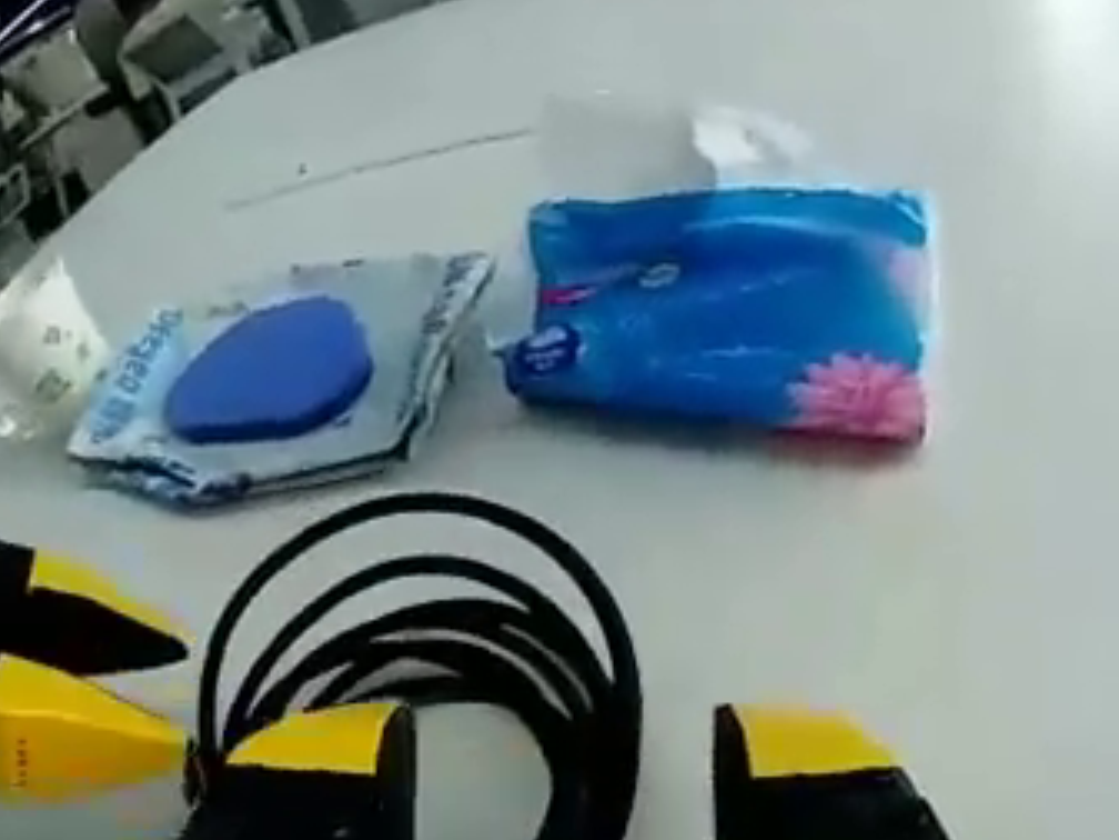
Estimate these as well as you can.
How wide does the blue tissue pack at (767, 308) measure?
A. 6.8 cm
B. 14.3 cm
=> A
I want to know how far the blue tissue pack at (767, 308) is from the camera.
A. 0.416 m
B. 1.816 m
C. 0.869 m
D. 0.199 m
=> D
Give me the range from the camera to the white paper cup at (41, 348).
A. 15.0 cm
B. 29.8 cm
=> B
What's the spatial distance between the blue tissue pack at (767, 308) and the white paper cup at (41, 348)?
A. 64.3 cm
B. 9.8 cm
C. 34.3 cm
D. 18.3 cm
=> C
